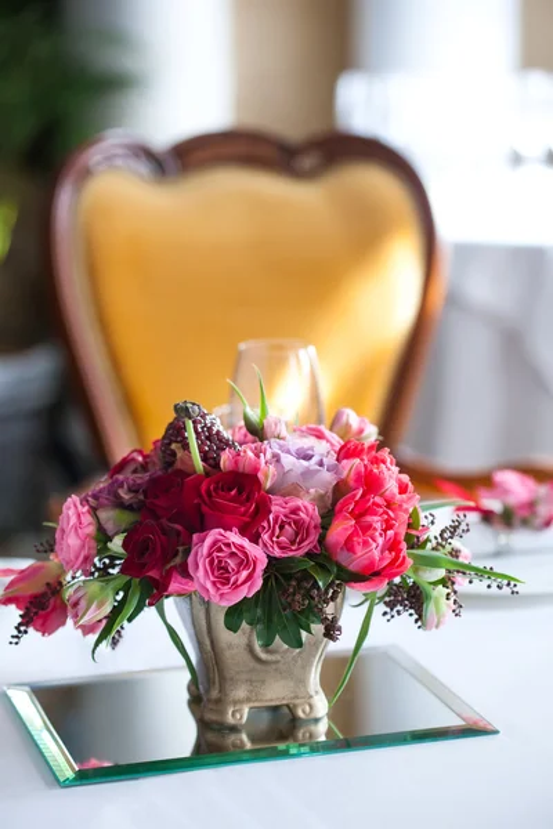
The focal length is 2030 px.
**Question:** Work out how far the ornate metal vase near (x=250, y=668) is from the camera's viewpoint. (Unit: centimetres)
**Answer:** 147

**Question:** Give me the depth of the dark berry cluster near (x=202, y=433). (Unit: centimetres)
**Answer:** 146

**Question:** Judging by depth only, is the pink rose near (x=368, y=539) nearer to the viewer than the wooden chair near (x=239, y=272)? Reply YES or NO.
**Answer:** YES

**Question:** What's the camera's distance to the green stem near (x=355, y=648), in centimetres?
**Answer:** 147

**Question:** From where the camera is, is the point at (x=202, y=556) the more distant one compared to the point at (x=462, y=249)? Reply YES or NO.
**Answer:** NO

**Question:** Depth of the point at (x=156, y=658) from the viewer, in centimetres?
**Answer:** 166

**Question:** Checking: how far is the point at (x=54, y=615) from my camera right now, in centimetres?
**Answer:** 149

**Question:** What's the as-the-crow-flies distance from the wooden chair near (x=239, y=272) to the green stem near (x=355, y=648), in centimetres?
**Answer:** 148

